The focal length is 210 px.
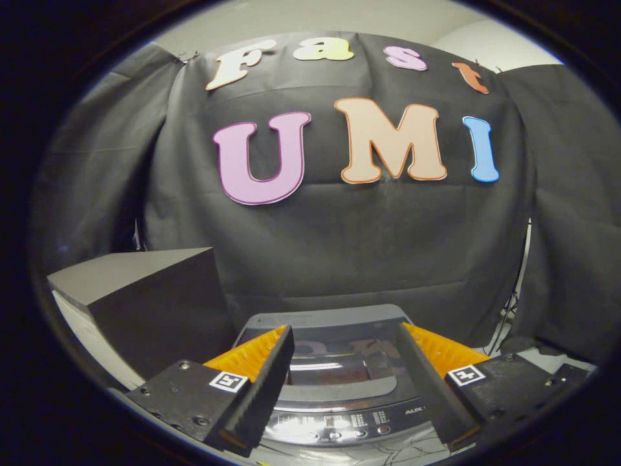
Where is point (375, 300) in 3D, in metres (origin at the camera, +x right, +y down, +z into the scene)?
(0.201, 0.247, 0.618)

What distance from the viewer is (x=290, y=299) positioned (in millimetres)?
635

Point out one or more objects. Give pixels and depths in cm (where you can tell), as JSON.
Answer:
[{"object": "black cloth wall", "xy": [348, 259], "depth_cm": 60.1}, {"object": "dark box", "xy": [147, 298]}]

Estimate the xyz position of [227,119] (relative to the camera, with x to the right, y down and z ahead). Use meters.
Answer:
(-0.293, -0.424, 0.565)

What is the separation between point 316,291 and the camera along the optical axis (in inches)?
24.57

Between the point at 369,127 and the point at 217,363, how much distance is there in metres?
0.665

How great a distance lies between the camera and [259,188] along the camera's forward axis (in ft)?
1.923

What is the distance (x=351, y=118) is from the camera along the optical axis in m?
0.537

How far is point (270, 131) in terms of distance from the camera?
562 mm

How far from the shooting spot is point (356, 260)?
601 millimetres

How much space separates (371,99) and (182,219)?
0.749 m

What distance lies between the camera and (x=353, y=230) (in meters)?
0.588

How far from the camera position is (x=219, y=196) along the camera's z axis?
1.973 feet

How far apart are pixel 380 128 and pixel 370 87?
0.198 metres

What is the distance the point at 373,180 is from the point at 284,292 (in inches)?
18.28
